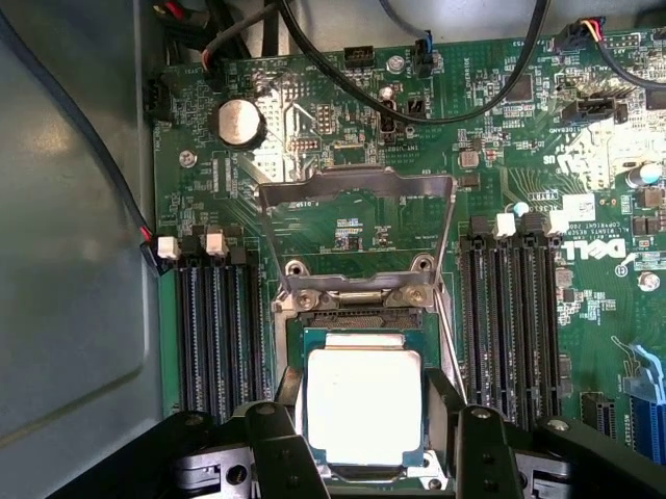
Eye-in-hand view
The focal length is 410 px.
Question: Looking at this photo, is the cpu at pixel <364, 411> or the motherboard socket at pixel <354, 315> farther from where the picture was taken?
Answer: The motherboard socket.

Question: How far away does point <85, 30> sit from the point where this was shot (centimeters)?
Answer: 14.4 centimeters.

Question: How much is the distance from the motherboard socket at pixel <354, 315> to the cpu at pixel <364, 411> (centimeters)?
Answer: 4.7 centimeters.

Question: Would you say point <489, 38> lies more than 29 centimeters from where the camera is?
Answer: No.

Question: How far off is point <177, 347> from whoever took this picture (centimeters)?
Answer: 18.1 centimeters.

